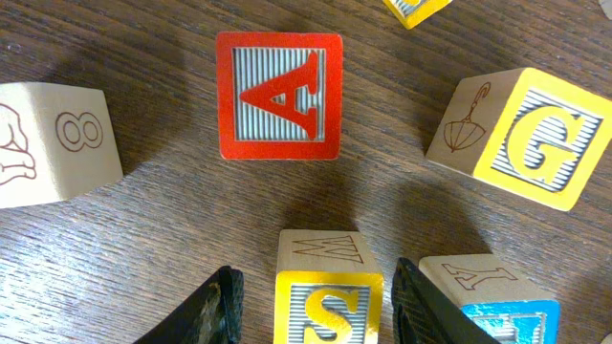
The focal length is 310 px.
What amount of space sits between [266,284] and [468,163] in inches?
3.19

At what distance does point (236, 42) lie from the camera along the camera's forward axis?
0.239ft

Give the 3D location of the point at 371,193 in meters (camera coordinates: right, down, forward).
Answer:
(0.023, 0.008, 0.112)

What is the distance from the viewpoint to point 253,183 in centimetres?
11.0

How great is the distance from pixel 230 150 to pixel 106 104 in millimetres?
58

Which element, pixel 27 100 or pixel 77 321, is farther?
pixel 77 321

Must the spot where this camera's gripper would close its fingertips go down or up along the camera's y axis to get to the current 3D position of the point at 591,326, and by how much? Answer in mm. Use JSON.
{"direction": "down", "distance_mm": 29}

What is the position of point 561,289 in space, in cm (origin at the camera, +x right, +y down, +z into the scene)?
(10.2, 4.7, 12.3)

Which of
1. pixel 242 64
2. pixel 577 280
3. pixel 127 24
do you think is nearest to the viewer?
pixel 242 64

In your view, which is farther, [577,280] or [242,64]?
[577,280]

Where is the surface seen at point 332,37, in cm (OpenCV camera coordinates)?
(0.6, -3.2, 7.4)

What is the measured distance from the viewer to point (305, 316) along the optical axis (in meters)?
0.09

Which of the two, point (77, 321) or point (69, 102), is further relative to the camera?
point (77, 321)

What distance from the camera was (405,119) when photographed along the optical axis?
108mm

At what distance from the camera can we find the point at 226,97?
0.07 metres

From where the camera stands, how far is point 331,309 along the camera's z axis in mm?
85

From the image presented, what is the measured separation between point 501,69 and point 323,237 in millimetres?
84

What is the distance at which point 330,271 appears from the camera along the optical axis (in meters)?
0.08

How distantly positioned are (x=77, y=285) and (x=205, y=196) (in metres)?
0.06

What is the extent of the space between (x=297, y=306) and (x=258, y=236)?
3.5 cm

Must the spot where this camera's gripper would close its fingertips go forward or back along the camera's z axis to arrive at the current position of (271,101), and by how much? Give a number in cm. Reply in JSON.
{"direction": "back", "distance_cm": 2.0}

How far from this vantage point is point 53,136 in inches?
3.15

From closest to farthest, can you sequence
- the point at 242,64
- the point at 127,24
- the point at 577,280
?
the point at 242,64 → the point at 127,24 → the point at 577,280

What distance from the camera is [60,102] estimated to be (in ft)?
0.27

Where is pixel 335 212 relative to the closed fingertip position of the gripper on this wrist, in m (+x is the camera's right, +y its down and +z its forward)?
(0.011, -0.019, 0.018)

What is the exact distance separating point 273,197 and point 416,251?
57 mm

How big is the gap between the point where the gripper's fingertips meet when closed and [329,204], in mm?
29
